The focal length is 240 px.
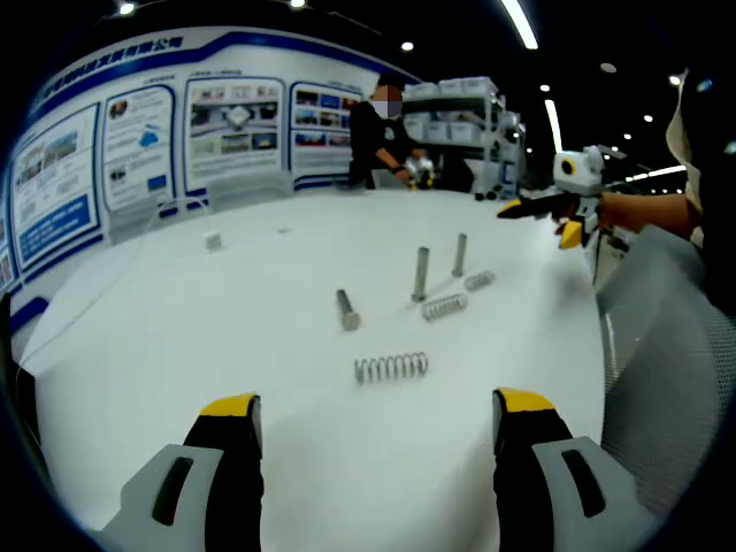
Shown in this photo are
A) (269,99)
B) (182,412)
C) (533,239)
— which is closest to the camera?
(182,412)

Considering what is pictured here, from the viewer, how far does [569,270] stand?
14.00 inches

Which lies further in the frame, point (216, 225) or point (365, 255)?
point (216, 225)

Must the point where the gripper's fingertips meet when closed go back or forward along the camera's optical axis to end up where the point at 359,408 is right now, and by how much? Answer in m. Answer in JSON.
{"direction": "forward", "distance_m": 0.025}

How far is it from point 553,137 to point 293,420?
618.7 centimetres

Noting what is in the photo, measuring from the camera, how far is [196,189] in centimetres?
151.4

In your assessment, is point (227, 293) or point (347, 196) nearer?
point (227, 293)

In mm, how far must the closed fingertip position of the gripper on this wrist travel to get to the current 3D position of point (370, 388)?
43

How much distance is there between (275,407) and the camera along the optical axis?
5.32 inches

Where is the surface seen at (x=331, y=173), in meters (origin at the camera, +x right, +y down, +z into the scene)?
(-0.421, -1.154, 2.407)

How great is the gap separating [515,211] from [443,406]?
0.289m

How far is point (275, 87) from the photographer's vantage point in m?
1.595

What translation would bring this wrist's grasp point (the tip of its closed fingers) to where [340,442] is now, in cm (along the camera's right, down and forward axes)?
(-2.1, 3.4, 0.2)

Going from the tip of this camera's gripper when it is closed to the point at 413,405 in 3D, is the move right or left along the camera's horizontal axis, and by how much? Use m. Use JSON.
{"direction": "right", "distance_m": 0.024}

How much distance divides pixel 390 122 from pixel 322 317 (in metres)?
1.738

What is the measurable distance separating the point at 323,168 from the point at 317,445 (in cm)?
258.9

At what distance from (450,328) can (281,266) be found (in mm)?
249

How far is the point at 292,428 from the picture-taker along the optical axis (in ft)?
0.403

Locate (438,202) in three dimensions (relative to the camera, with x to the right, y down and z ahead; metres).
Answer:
(0.297, -0.344, 1.009)

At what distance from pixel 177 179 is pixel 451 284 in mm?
2109

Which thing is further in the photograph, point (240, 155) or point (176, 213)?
point (240, 155)

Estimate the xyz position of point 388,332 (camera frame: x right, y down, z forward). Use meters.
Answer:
(0.015, 0.046, 0.212)

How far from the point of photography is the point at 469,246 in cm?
44.5

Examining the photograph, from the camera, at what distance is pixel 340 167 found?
2456 mm

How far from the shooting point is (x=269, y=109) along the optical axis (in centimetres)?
166.7

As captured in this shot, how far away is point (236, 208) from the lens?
92.4cm

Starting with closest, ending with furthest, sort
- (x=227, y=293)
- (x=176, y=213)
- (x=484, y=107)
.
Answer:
(x=227, y=293) → (x=176, y=213) → (x=484, y=107)
